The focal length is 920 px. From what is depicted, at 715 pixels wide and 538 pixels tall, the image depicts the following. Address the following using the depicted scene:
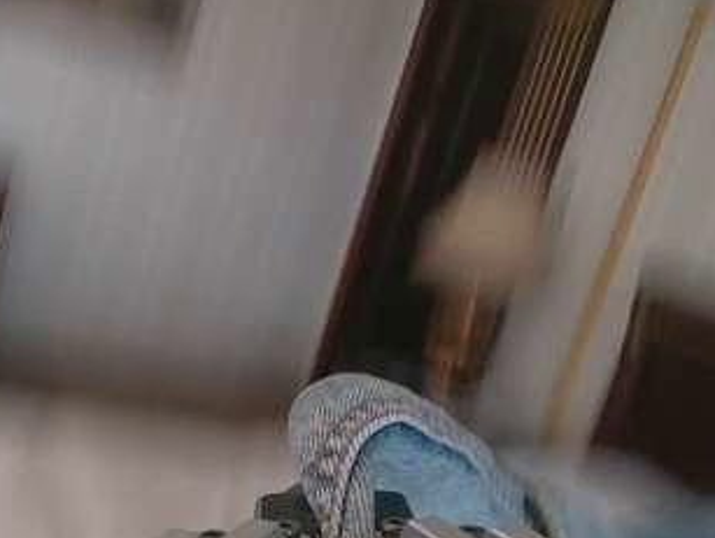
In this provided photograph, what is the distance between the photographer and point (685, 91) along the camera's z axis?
8.772ft

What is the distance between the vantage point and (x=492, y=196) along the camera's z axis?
9.244ft

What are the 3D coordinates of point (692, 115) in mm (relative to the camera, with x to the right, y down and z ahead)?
(917, -422, 2634)

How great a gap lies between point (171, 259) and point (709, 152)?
7.046 ft

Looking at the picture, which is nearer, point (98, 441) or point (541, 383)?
point (98, 441)

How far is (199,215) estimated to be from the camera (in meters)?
3.827

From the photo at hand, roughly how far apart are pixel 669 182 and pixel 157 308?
2.122m

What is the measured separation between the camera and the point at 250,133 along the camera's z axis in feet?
12.622

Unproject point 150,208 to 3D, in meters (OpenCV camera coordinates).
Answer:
(-0.853, -0.248, 3.720)

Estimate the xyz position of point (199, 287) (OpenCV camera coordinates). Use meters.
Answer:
(-0.683, 0.080, 3.901)

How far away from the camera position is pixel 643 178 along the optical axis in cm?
274.1

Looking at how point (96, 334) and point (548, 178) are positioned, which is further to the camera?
point (96, 334)

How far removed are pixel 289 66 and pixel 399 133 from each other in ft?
1.812

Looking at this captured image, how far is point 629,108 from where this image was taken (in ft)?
9.352

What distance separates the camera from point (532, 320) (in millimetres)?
3047

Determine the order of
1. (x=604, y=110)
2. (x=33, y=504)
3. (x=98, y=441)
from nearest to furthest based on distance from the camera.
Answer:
(x=33, y=504), (x=98, y=441), (x=604, y=110)

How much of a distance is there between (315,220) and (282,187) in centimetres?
22.0

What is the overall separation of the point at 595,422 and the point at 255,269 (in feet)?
5.816

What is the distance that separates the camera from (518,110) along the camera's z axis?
3.288 meters

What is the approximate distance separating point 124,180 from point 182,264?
43.8cm

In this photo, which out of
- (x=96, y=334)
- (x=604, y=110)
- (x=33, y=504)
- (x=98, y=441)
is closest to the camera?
(x=33, y=504)

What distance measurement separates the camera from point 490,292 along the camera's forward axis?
2968 millimetres
